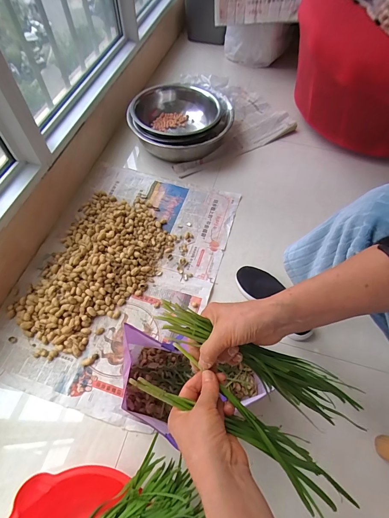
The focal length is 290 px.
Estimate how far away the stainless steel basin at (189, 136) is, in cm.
104.8
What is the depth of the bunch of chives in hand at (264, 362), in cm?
36.6
